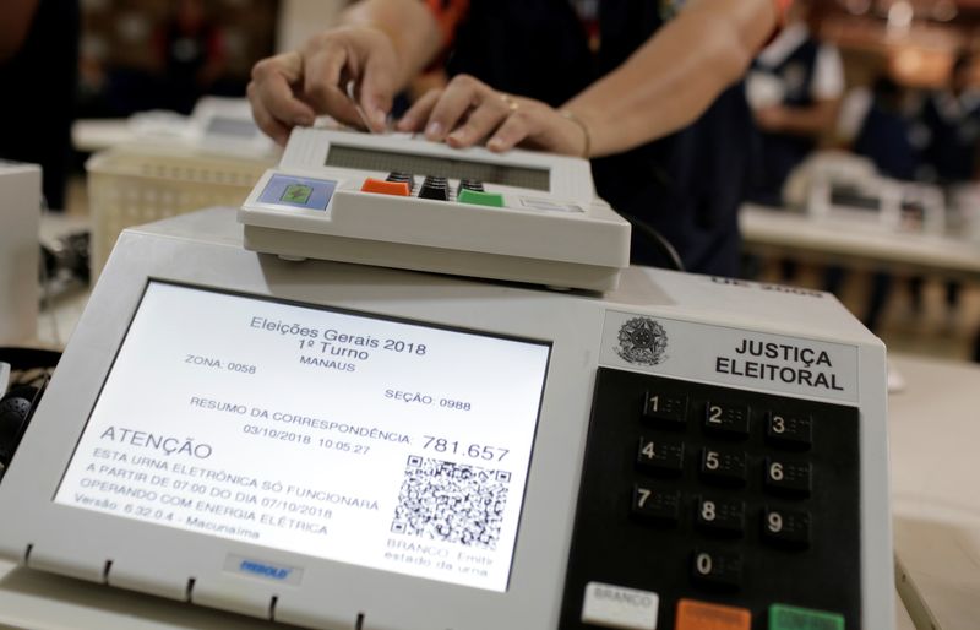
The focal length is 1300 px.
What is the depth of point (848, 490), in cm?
57.1
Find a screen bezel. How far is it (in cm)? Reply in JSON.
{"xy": [326, 310], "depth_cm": 61.5}
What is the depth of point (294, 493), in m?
0.58
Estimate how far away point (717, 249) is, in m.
1.03
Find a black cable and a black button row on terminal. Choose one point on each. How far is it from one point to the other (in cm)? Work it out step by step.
Black cable: at (655, 240), depth ≈ 76.6 cm
Black button row on terminal: at (722, 516), depth ≈ 56.4 cm
Gap in the image plane ≈ 13.1 cm
Depth gap = 76.6 − 56.4 = 20.2 cm
Total distance = √(gap in the image plane² + depth gap²) = √(13.1² + 20.2²) = 24.1 cm
